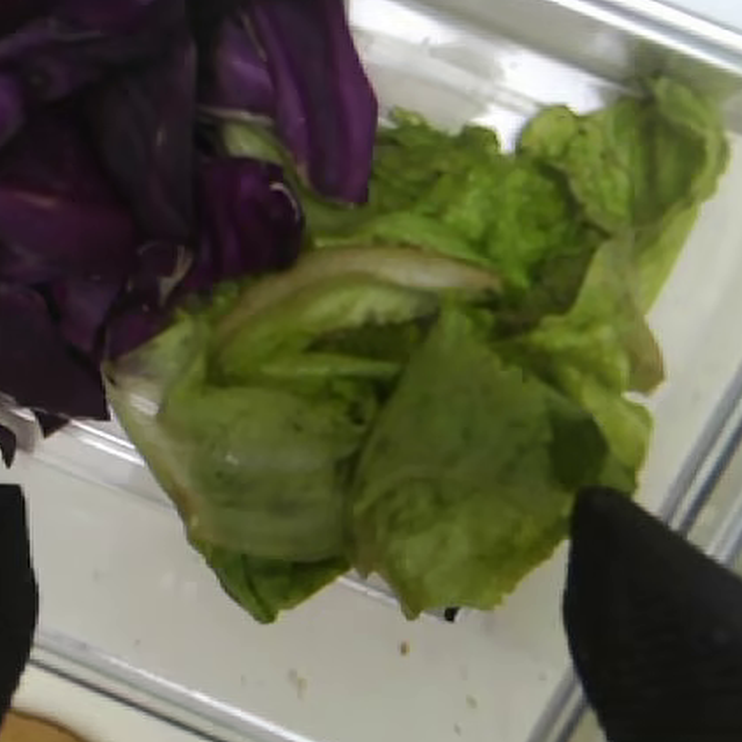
move needed by the fingertips to reach the cabbage seen at x=0, y=185, gripper frame
[A] left by 0.050 m; down by 0.042 m; forward by 0.044 m
[B] right by 0.050 m; up by 0.042 m; forward by 0.044 m
[C] left by 0.050 m; up by 0.042 m; forward by 0.044 m
[D] right by 0.050 m; down by 0.042 m; forward by 0.044 m

C

Along the gripper's pointing direction, how far is the fingertip plane from the lettuce seen at x=438, y=431?
[A] 0.027 m
[B] 0.057 m
[C] 0.121 m

A

what sideways move puts the gripper in line with the lettuce seen at x=438, y=431?
[A] right by 0.023 m
[B] left by 0.023 m

A

